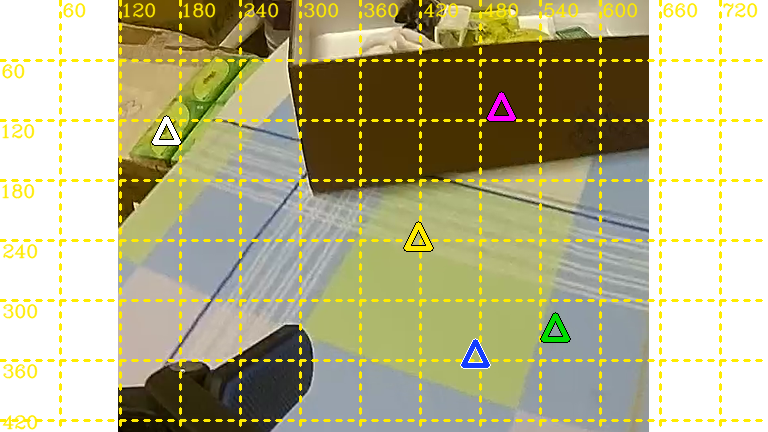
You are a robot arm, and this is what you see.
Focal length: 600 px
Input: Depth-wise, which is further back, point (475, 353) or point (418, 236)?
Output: point (418, 236)
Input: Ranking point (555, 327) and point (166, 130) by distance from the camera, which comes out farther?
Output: point (166, 130)
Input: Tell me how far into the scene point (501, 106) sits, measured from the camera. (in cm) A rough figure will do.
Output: 44
